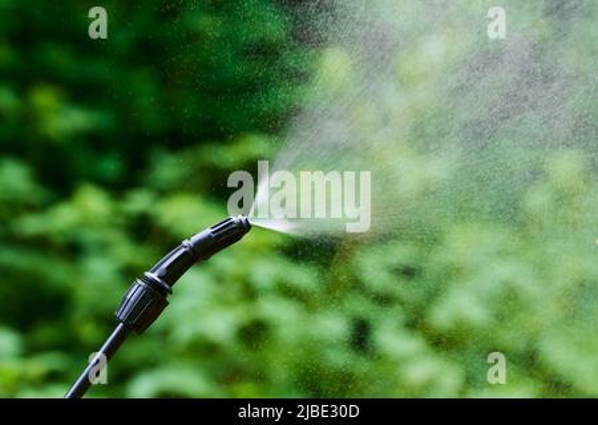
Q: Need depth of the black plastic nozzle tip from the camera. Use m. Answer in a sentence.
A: The black plastic nozzle tip is at a depth of 0.88 meters.
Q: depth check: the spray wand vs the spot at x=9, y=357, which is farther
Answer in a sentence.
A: Of the spray wand and the spot at x=9, y=357, the one with the larger depth is the spot at x=9, y=357.
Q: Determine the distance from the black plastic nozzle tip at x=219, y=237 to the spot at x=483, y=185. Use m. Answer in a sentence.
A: The Euclidean distance from the black plastic nozzle tip at x=219, y=237 to the spot at x=483, y=185 measures 0.52 meters.
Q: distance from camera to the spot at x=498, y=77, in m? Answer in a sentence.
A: Measured from the camera, the spot at x=498, y=77 is 1.31 meters away.
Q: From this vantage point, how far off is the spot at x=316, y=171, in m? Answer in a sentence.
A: Relative to the camera, the spot at x=316, y=171 sits at a depth of 1.30 meters.
